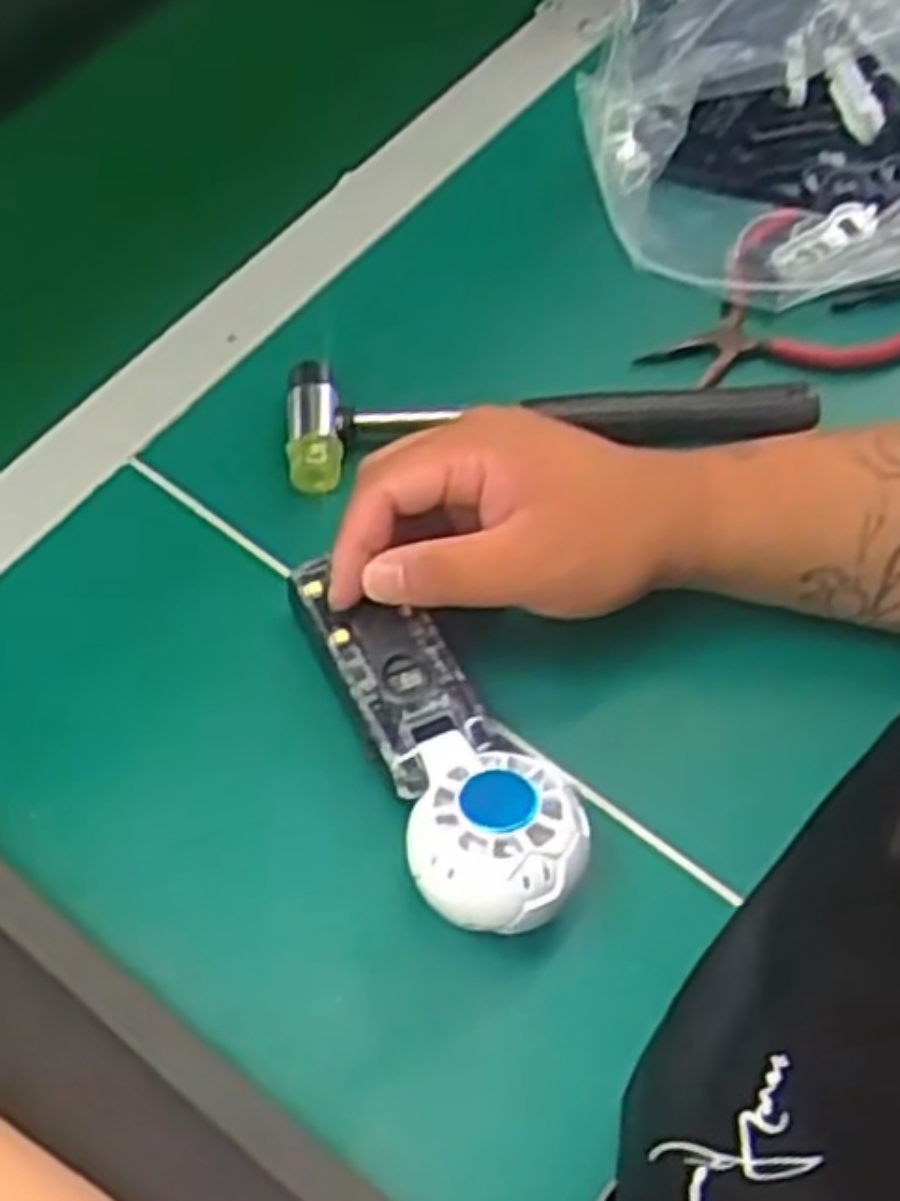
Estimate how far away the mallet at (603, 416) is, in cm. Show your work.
Endpoints: (283, 425), (817, 425)
True size ≈ 24.1 cm
Apparent size = 817 − 283 = 534 px
Focal length ≈ 1250 px
Distance = focal length × true size ÷ apparent size = 1250 × 24.1 ÷ 534 = 56.4 cm
